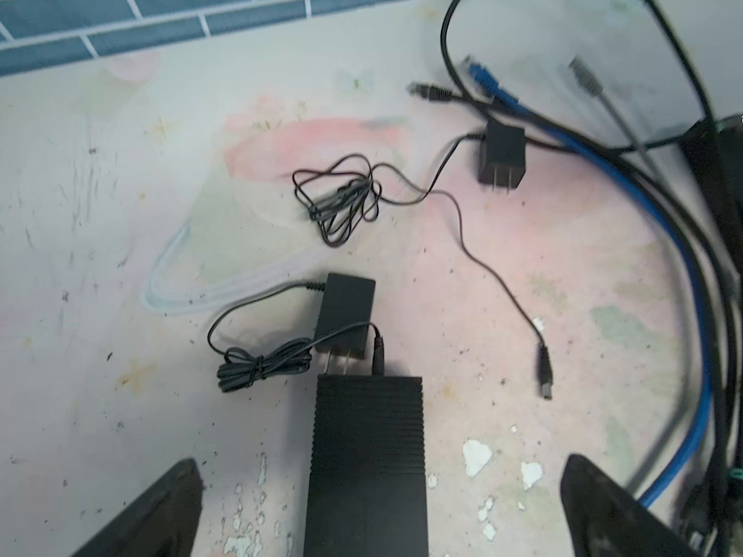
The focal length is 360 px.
1. Does the plug near (502, 148) measure less than 0.019 meters from side to side? Yes or no?
No
2. How far away does the plug near (502, 148) sit from the point where this was shot? No need to be exact. Tell me briefly.
The range from the camera to the plug near (502, 148) is 0.32 meters.
